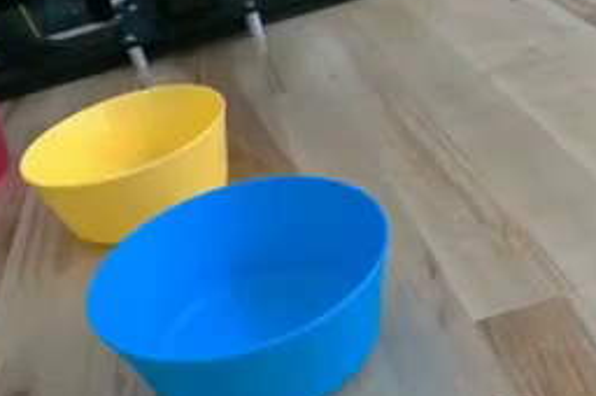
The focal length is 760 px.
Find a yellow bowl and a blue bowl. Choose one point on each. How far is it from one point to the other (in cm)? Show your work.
Yellow bowl: at (147, 129), depth ≈ 45.2 cm
Blue bowl: at (236, 294), depth ≈ 35.0 cm
Gap in the image plane ≈ 11.9 cm
Depth gap = 45.2 - 35.0 = 10.2 cm
Distance = sqrt(gap in the image plane^2 + depth gap^2) = sqrt(11.9^2 + 10.2^2) = 15.7 cm
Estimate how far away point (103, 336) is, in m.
0.269
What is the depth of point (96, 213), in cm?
38.8
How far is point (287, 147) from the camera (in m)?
0.472
